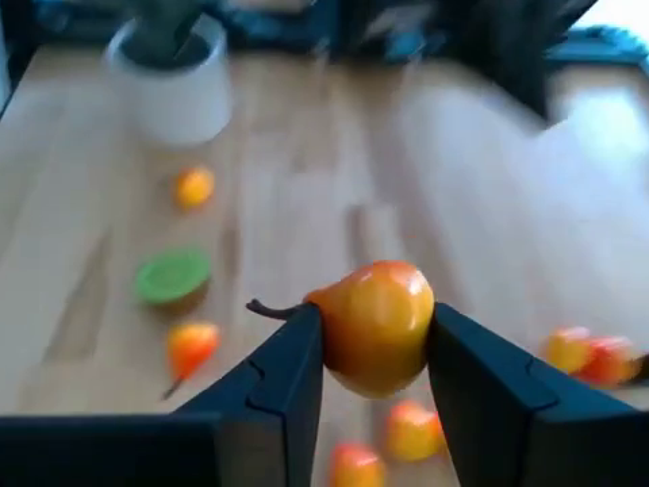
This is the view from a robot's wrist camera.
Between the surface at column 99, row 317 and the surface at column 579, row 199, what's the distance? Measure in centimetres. 43.2 centimetres
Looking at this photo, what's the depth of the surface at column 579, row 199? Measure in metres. 0.415 metres
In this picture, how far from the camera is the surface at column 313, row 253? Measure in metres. 0.361 metres
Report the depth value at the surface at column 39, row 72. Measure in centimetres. 47.2 centimetres
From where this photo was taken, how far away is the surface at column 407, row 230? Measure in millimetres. 381 millimetres
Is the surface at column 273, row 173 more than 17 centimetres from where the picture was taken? yes
